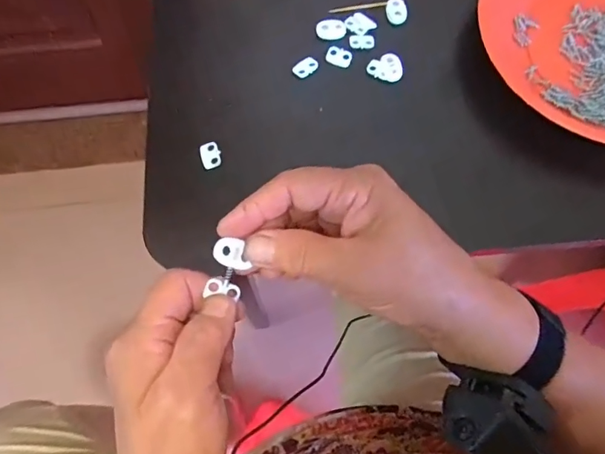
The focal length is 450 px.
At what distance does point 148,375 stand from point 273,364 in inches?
32.12

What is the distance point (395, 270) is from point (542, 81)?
220 mm

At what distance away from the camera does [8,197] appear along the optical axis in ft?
4.16

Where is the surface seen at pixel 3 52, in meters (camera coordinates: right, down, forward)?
(-0.750, -0.438, 1.137)

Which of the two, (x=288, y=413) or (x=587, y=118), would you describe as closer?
(x=587, y=118)

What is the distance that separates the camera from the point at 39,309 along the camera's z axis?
49.47 inches

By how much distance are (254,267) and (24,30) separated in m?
1.24

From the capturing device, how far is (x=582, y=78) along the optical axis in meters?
0.33

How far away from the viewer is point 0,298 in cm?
122.1

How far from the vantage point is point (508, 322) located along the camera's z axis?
232 millimetres

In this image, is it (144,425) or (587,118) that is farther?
(587,118)

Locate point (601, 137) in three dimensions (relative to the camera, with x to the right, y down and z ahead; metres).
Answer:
(0.196, -0.059, 0.298)

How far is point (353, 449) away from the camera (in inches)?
12.50

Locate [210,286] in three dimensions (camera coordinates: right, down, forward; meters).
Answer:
(-0.047, 0.030, 0.233)

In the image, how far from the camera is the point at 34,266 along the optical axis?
1272mm

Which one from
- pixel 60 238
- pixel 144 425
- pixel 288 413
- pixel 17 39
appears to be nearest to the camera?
pixel 144 425

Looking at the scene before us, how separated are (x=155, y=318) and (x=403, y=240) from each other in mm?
121

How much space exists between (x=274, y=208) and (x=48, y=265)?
4.193 feet

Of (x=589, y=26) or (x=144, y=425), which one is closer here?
(x=144, y=425)

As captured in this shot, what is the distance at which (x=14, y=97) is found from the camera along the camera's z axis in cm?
119.0

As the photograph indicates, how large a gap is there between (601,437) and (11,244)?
1.40 metres

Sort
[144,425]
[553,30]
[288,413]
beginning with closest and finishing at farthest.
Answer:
[144,425], [553,30], [288,413]

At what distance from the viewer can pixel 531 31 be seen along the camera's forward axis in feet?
1.14
